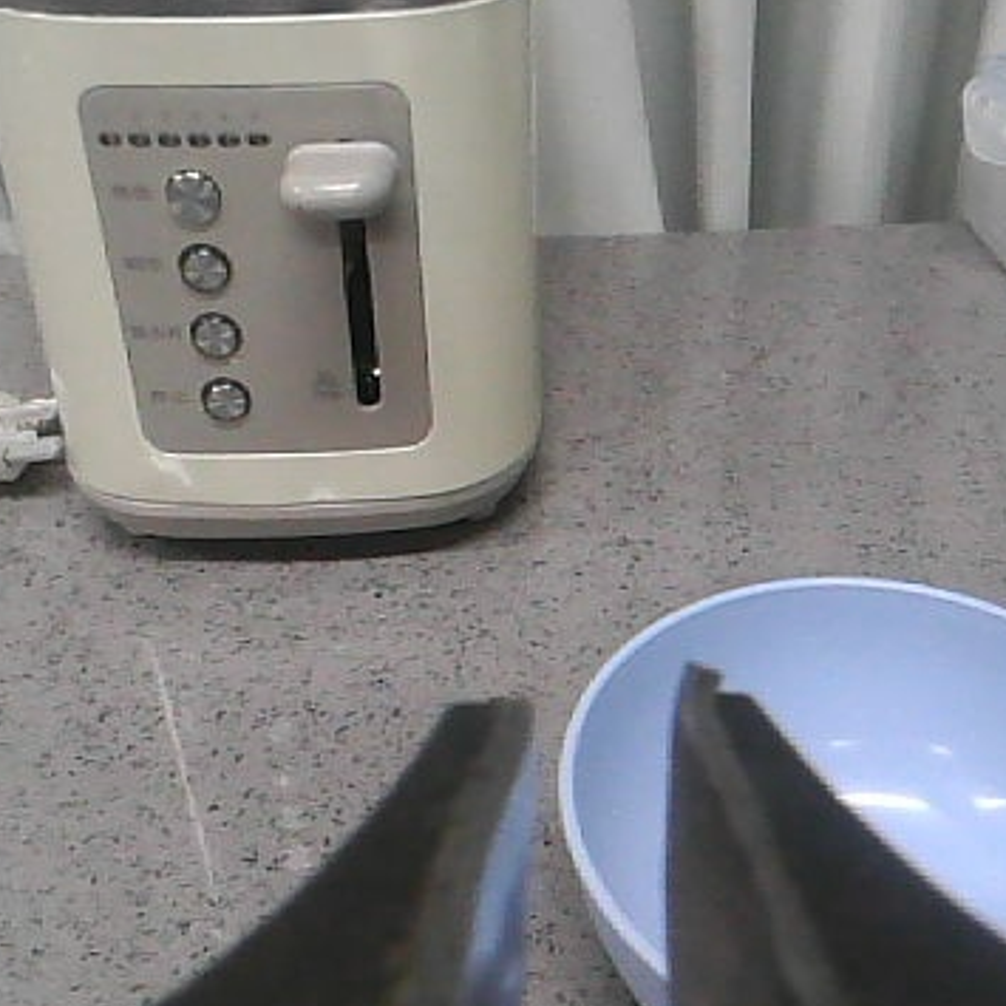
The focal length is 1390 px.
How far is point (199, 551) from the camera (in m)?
0.444
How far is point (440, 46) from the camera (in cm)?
35.5
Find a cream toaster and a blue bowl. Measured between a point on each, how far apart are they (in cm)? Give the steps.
Cream toaster: at (253, 58), depth ~ 34.8 cm
Blue bowl: at (1001, 755), depth ~ 33.5 cm
Difference across the image ~ 25.0 cm
Depth difference = 34.8 - 33.5 = 1.3 cm
Total distance = sqrt(difference across the image**2 + depth difference**2) = sqrt(25.0**2 + 1.3**2) = 25.0 cm
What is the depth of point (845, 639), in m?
0.344
